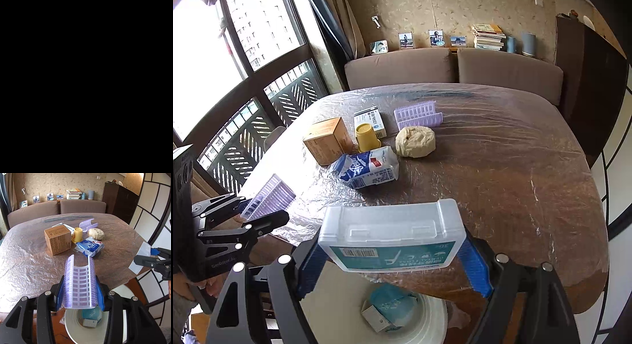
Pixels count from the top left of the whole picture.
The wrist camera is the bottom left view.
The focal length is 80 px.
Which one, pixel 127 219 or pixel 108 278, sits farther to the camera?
pixel 127 219

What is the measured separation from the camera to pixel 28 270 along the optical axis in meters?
0.161

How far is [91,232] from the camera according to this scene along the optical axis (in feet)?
0.849

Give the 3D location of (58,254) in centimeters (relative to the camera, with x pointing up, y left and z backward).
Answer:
(1.1, 7.2, -20.8)

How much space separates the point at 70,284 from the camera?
8.5 centimetres

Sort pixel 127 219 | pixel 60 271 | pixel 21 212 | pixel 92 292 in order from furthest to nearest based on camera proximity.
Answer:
pixel 127 219 → pixel 21 212 → pixel 60 271 → pixel 92 292

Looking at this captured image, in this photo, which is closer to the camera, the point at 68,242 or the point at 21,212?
the point at 68,242

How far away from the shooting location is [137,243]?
31.4 centimetres

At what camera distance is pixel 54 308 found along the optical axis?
62mm

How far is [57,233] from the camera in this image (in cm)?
17.4

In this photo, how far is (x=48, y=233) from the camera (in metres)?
0.171

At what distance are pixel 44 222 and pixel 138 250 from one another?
435mm

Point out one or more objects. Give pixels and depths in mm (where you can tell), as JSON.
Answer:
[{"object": "crumpled beige wad", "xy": [96, 234], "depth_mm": 252}, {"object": "purple hair-roller sheet", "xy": [80, 282], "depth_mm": 95}, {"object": "white bin", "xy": [76, 331]}, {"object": "yellow cup", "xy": [77, 235], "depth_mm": 224}, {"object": "blue-and-white tissue pack", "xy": [90, 248], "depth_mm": 197}, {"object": "brown cardboard box", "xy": [57, 240], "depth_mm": 177}]

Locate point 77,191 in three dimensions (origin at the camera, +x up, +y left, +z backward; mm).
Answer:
(1263, 121, -1144)

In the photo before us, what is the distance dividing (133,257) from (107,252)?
0.102 metres

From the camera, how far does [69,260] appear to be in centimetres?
11.0

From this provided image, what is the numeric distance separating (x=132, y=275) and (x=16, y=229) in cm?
51.2

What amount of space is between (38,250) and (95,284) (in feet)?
0.649
